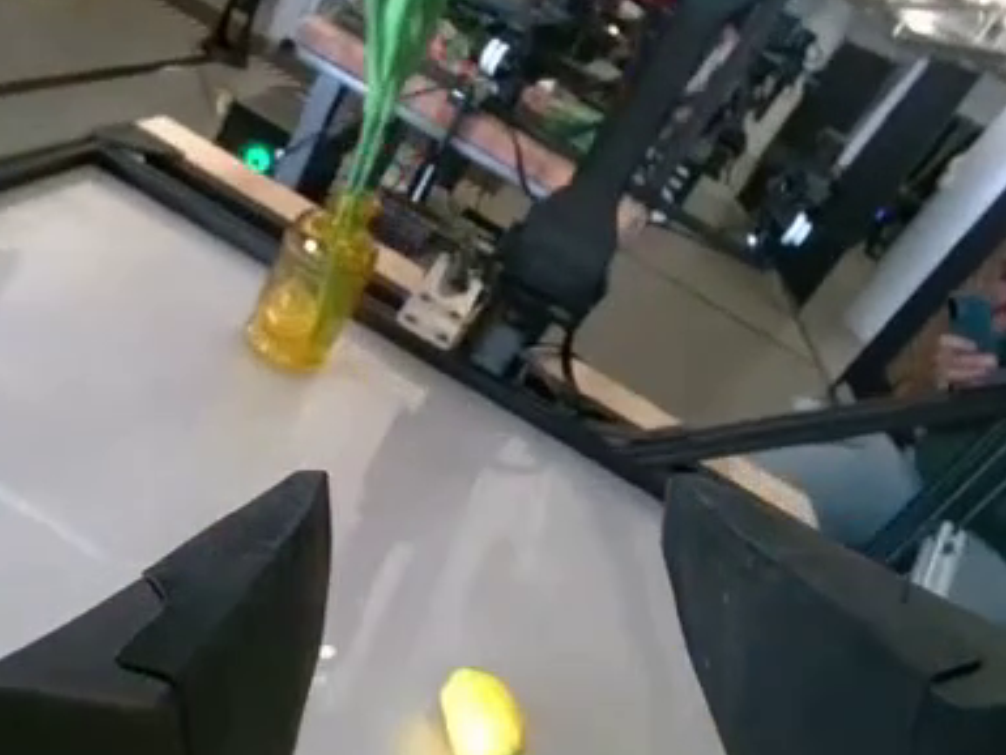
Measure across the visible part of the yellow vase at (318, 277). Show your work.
True size ~ 6.1 cm
Endpoints: (275, 260), (360, 294)
Size in pixels = sqrt((360 - 275)**2 + (294 - 260)**2) = 92 px
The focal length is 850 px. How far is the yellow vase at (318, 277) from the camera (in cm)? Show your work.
Depth = focal length * true size / size in pixels = 850 * 6.1 / 92 = 56.4 cm
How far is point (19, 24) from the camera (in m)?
3.195
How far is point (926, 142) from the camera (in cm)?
425.9
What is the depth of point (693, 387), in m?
3.366
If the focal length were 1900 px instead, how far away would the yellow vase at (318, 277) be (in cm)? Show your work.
Depth = focal length * true size / size in pixels = 1900 * 6.1 / 92 = 126.0 cm
